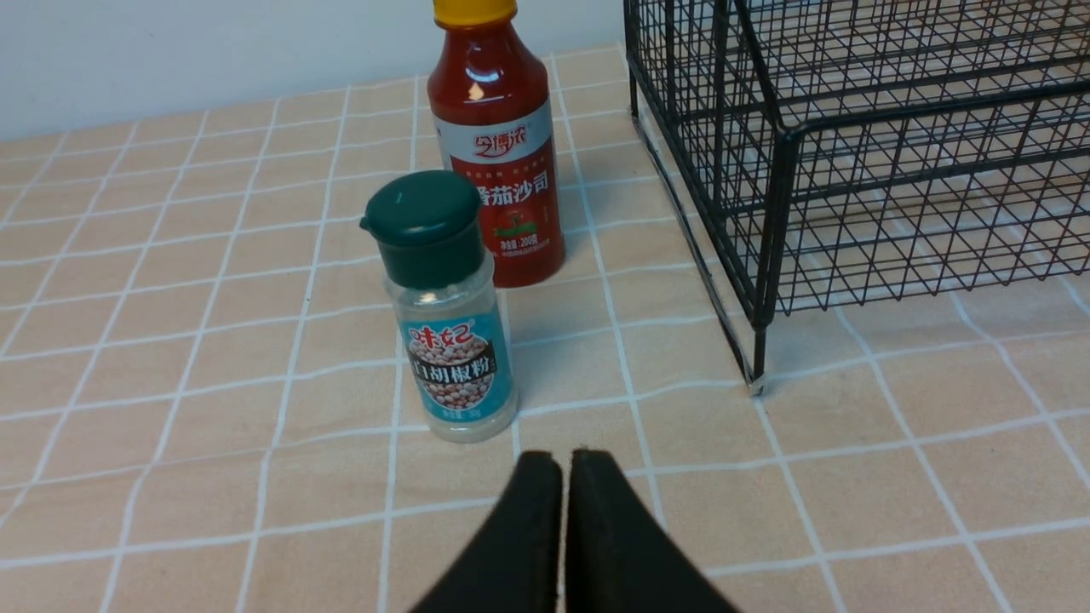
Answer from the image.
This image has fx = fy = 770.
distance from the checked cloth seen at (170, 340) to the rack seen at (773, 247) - 276 millimetres
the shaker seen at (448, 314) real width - 35 millimetres
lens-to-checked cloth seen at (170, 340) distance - 361 millimetres
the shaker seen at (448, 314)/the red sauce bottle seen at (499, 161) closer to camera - the shaker
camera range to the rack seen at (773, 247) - 244 millimetres
